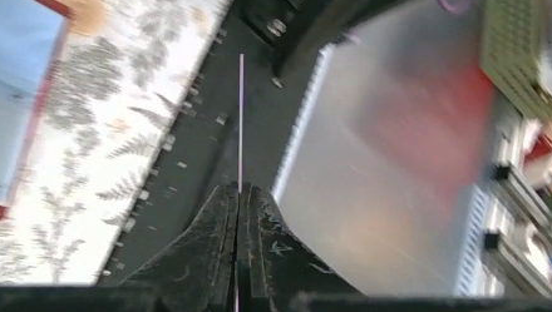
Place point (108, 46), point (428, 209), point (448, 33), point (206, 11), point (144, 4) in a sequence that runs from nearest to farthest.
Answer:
point (108, 46) → point (144, 4) → point (206, 11) → point (428, 209) → point (448, 33)

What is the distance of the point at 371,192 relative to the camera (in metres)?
0.614

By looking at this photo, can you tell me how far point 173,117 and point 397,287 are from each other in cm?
34.2

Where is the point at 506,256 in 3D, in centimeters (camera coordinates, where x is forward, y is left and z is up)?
(78.8, -32.7, -14.2)

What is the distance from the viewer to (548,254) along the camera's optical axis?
2.960 ft

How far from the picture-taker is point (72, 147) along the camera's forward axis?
379 mm

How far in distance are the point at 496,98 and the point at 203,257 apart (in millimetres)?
853

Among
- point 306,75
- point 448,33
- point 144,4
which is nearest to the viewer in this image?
point 144,4

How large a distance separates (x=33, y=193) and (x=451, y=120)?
57.0cm

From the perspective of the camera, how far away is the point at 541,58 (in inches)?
29.91

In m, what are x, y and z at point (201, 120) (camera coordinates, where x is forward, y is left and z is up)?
(0.460, 0.064, 0.030)

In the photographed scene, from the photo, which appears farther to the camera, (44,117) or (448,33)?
(448,33)

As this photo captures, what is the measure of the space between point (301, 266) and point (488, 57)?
32.09 inches

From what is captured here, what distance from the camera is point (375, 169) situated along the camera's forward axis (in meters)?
0.623

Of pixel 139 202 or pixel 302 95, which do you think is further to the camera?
pixel 302 95

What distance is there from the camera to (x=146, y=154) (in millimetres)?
421

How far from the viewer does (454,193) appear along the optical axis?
740 mm

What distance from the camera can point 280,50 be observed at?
0.176 meters

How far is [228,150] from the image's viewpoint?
47.8cm

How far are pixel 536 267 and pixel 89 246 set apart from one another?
0.716m

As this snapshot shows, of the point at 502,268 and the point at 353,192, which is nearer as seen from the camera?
the point at 353,192

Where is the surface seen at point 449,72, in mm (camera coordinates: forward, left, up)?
(767, -244, 119)

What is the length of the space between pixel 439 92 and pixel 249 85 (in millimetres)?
344
